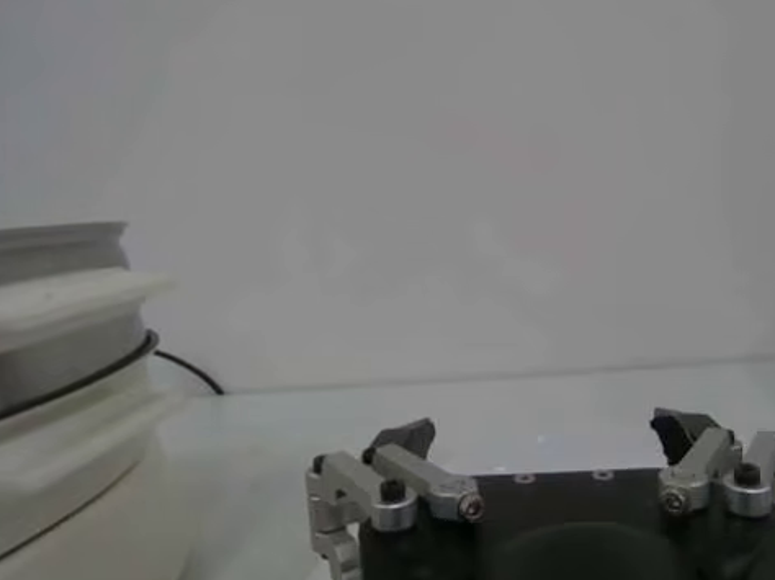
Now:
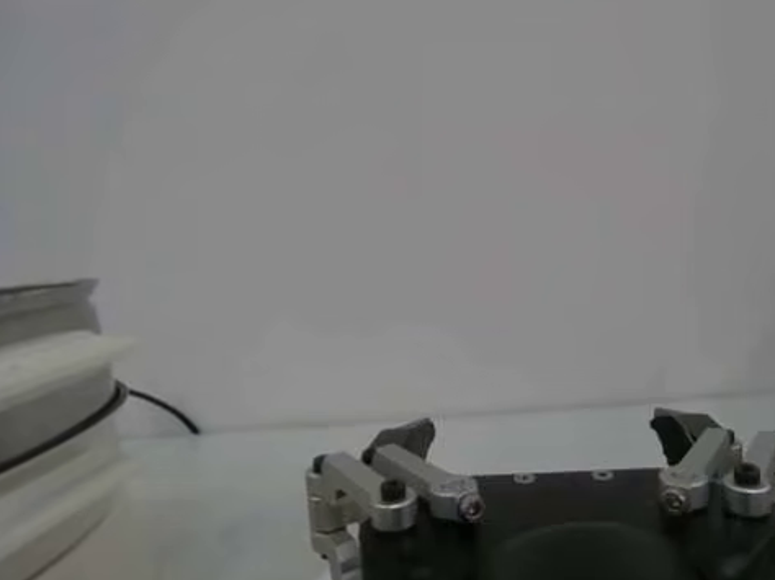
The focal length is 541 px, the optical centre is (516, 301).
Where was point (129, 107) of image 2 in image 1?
[148, 60]
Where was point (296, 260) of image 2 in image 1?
[318, 219]
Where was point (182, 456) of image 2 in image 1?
[205, 417]
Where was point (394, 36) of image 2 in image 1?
out of view
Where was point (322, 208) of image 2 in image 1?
[345, 165]
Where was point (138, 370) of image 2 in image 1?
[160, 330]
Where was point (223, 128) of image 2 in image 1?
[243, 82]
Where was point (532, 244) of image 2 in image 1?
[559, 203]
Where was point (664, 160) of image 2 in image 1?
[699, 115]
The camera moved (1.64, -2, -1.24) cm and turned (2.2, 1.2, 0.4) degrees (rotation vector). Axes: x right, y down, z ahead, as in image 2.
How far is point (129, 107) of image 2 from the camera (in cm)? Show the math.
Same point in image 1: (148, 60)
Lens distortion: small
Corrected for the turn = (148, 60) rotated by (-2.2, -1.2, -0.4) degrees = (136, 84)
Parallax in y = 84 - 107 = -23 px
Pixels from centre = 84 - 301 = -217 px
Depth = (focal length · move down - pixels from centre · move ahead) / parallax = (541 · (-2) - (-217) · (-1.24)) / (-23) = (-1082 - 269.08) / (-23) = -1351.08 / (-23) = 58.7 cm
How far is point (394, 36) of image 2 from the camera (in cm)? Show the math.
Same point in image 1: out of view, so can't triangulate
Depth ≈ 55.4 cm
